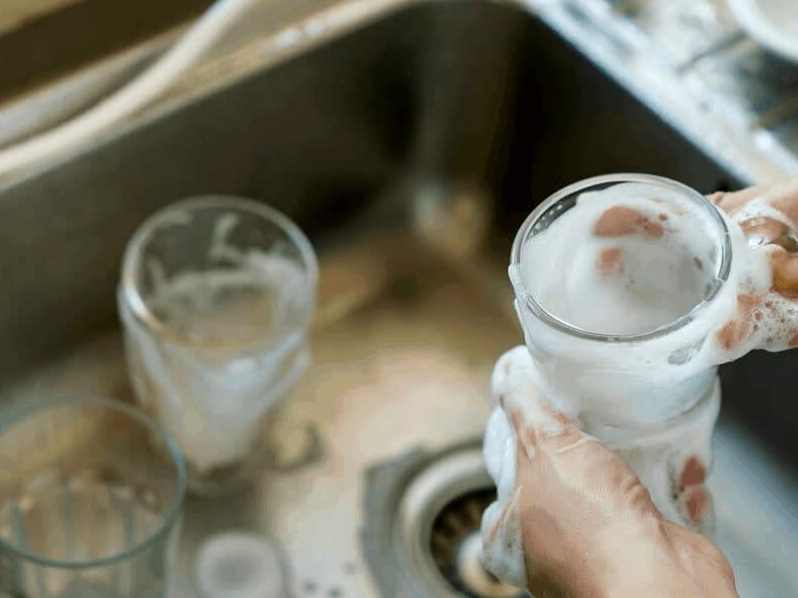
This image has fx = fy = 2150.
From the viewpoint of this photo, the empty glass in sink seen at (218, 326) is 101.8 cm away.
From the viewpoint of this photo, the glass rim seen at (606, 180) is 73.2 cm away.
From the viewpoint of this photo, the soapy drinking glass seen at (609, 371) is 69.9 cm away.
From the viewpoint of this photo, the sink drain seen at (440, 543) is 98.4 cm away.
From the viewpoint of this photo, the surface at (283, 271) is 99.9 cm away.
